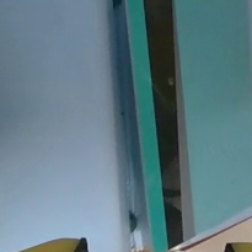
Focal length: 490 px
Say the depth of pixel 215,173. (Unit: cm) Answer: 16.7 cm.
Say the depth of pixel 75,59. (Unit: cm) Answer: 13.0 cm.
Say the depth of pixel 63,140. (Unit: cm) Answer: 13.1 cm.
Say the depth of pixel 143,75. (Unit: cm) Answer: 14.3 cm.
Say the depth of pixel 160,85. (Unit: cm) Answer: 14.7 cm.
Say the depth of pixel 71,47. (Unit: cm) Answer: 12.9 cm.
